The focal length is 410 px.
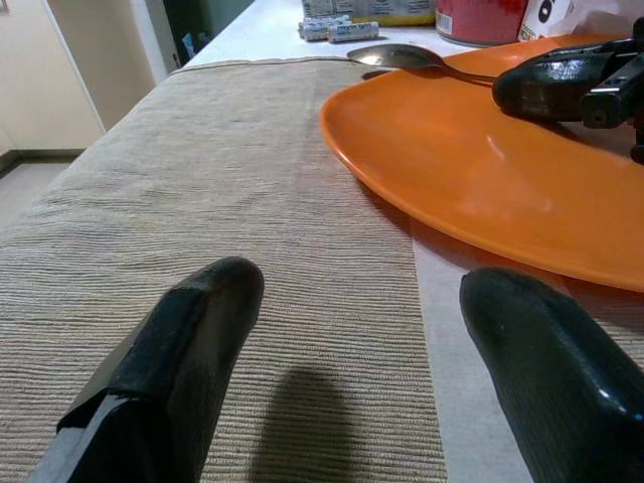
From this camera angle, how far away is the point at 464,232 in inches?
5.21

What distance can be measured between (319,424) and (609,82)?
0.559 feet

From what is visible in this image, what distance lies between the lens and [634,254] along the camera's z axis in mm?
130

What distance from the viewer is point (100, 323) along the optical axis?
0.123 meters

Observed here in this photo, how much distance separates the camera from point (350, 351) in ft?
0.373

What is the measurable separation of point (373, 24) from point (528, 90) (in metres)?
0.213

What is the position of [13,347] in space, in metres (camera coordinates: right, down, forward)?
(-0.092, 0.032, 0.116)

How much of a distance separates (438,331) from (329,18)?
14.52 inches

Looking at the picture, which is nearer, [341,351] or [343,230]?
[341,351]

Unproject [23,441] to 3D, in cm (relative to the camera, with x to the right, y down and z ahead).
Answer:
(-7.3, 4.9, 9.6)

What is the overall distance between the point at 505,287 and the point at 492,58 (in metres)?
0.240

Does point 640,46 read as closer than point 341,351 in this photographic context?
No

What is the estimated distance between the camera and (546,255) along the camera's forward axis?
0.419 ft

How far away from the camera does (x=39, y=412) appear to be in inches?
3.98

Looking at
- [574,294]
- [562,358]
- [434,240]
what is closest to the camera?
[562,358]

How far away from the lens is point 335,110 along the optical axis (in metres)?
0.209

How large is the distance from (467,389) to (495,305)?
0.028 meters

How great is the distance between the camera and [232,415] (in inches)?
3.91

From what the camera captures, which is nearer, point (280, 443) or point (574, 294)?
point (280, 443)

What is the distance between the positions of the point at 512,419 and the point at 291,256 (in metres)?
0.086

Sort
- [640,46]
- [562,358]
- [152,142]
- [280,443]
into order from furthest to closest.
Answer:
[152,142] > [640,46] > [280,443] > [562,358]

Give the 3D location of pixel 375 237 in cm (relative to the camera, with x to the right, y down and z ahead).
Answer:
(1.8, -0.1, 15.1)

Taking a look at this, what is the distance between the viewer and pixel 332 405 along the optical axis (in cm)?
10.2
